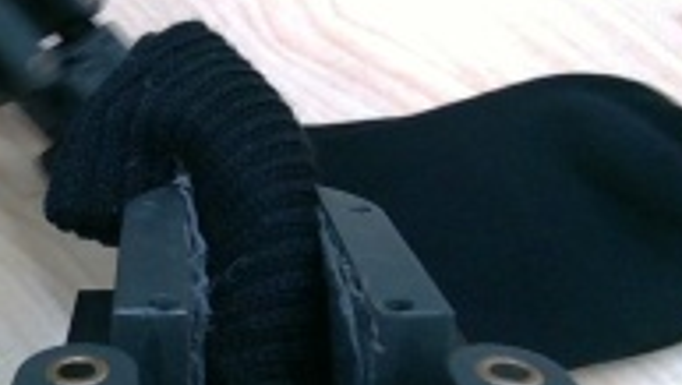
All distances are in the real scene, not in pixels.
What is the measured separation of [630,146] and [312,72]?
0.09 meters

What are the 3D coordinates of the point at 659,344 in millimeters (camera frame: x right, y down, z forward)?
(80, 39, 218)

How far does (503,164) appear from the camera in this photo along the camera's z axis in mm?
236

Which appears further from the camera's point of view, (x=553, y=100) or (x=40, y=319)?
(x=553, y=100)

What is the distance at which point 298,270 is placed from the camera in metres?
0.09

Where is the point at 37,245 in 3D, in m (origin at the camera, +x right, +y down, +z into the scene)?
(-0.076, 0.013, 0.183)

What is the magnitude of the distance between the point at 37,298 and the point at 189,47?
0.342 ft

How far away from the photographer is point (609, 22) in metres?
0.29

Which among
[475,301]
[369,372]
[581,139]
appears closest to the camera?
[369,372]

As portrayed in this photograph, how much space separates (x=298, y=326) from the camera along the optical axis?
0.09 m

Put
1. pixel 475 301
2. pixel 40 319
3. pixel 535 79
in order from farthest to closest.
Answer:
pixel 535 79, pixel 475 301, pixel 40 319

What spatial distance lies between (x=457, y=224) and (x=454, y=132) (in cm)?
3.3

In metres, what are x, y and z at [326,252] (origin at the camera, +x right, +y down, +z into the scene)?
(-0.002, 0.007, 0.088)

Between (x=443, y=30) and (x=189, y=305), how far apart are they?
0.21 metres

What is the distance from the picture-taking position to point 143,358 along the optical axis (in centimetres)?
7.0

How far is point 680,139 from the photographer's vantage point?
0.25 metres

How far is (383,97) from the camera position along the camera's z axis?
245mm

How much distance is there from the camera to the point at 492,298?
212 mm

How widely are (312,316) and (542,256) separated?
14.7 centimetres

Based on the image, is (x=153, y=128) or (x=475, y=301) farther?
(x=475, y=301)

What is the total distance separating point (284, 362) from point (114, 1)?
186mm

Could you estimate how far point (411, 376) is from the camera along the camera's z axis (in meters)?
0.07

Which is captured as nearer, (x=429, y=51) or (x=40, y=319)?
(x=40, y=319)
